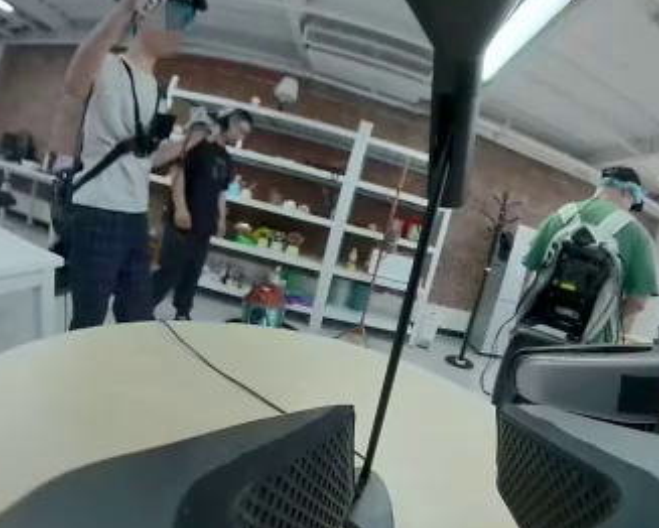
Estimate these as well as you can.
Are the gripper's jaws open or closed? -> Open
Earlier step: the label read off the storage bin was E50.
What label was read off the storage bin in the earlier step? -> The label read off the storage bin was E50.
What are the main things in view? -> There are three people, white shelves full of items, a coat rack, a round pale table with a cable on it, and the dark gripper jaws.
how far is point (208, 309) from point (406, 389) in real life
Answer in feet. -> around 8 ft
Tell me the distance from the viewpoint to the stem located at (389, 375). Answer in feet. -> around 1 ft
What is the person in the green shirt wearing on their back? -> A backpack
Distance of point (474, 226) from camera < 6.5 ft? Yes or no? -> no
